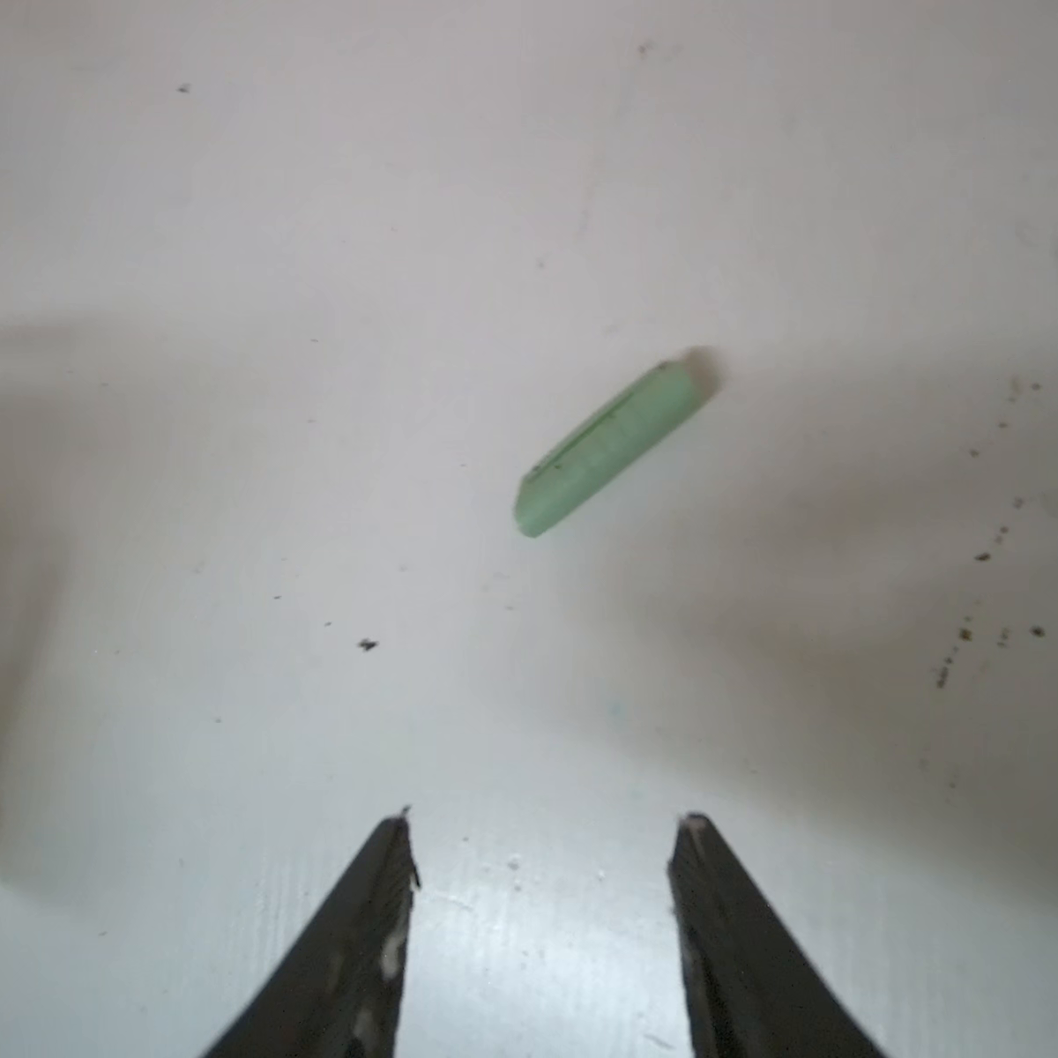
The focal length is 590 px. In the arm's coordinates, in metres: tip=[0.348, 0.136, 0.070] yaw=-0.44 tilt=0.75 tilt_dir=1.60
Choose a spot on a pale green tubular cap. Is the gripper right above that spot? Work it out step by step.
Pale green tubular cap: at (659, 402)
Spot straight below the gripper: (633, 777)
Gap right in the picture ≈ 0.010 m
Gap up in the picture ≈ 0.091 m
Picture right, in the arm's axes = (cos(yaw), sin(yaw)) = (cos(-0.44), sin(-0.44)) = (0.905, -0.426)
Picture up, in the arm's axes = (-sin(yaw), cos(yaw)) = (0.426, 0.905)
Move = gap right × picture right + gap up × picture up = 0.010 × (0.905, -0.426) + 0.091 × (0.426, 0.905) = (0.048, 0.078) m
Target = tip + move = (0.348, 0.136) + (0.048, 0.078) = (0.396, 0.214) m
Distance to move = √(0.048² + 0.078²) = 0.092 m
Lined up (within 0.02 m)? 0.092 ≥ 0.02, so no
